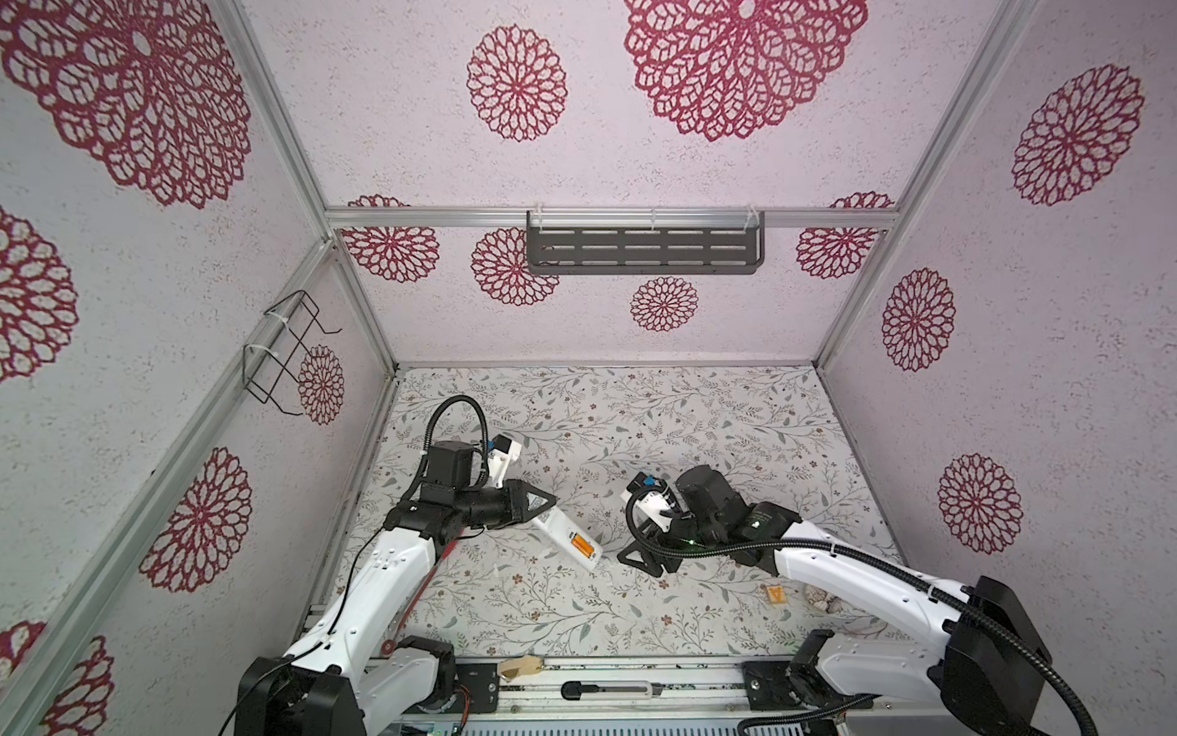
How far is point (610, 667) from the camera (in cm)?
78.7
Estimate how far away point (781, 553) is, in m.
0.548
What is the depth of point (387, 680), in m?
0.549
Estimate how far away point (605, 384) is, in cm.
119.6
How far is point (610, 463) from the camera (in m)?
1.042
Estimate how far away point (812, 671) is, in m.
0.653
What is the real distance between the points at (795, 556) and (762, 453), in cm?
55.3
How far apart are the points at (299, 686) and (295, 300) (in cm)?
66.1
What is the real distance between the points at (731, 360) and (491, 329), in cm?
66.0
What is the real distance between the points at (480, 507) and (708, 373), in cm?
76.7
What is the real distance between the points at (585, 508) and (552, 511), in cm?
21.0
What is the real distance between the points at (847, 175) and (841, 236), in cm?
14.2
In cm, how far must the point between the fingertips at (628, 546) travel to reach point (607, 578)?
13.6
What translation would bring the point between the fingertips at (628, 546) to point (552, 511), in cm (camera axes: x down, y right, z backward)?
-6.2, -12.8, 1.3
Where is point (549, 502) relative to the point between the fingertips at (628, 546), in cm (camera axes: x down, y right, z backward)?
-7.7, -13.3, 0.9
